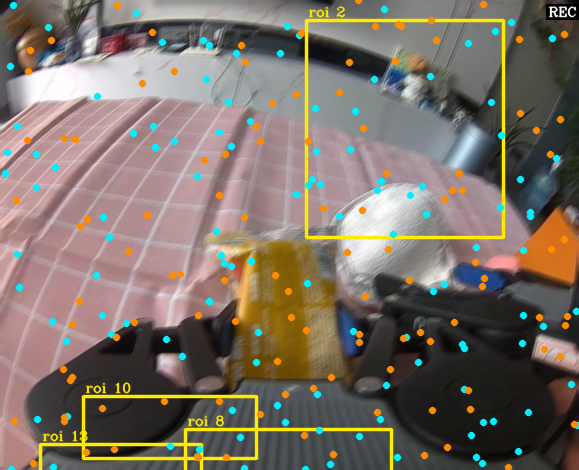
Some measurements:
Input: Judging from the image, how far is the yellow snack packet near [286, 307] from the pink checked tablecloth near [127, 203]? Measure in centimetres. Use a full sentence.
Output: Taking depth into account, the yellow snack packet near [286, 307] and the pink checked tablecloth near [127, 203] are 19.1 centimeters apart.
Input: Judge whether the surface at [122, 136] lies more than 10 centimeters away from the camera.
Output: Yep
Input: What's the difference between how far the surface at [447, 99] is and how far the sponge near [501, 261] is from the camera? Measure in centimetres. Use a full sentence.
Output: The depth gap between the sponge near [501, 261] and the farther surface at [447, 99] is 103.7 centimeters.
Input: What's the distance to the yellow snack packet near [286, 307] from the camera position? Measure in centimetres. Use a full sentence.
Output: The estimated depth of the yellow snack packet near [286, 307] from the camera is 12.2 centimeters.
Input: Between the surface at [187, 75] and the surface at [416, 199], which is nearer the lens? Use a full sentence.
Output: Of the two, the surface at [416, 199] and the surface at [187, 75], the one nearest the camera is the surface at [416, 199].
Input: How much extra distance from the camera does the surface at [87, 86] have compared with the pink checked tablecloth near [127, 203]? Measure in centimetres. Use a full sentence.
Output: The difference in camera distance, the surface at [87, 86] minus the pink checked tablecloth near [127, 203], is 81.8 centimeters.
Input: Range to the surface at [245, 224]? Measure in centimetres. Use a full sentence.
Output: The range from the camera to the surface at [245, 224] is 22.9 centimeters.
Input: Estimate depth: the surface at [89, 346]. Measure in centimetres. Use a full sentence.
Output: Looking through the camera, the surface at [89, 346] is about 13.0 centimeters away.
